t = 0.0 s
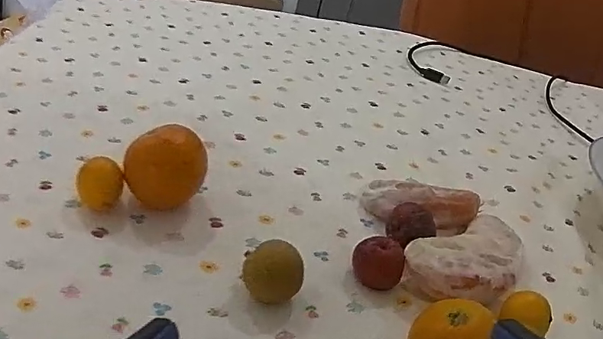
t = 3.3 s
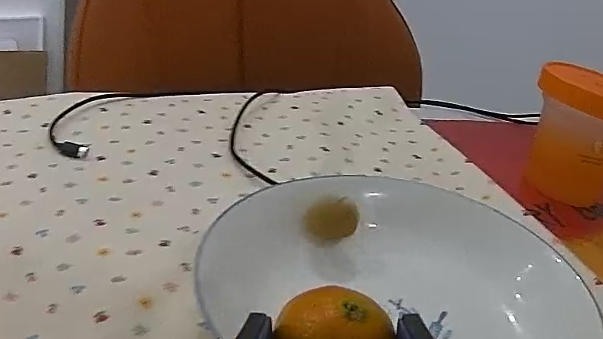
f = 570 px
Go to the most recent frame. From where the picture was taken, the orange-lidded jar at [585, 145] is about 45.0 cm away.
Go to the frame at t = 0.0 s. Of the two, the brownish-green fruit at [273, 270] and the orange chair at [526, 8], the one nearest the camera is the brownish-green fruit.
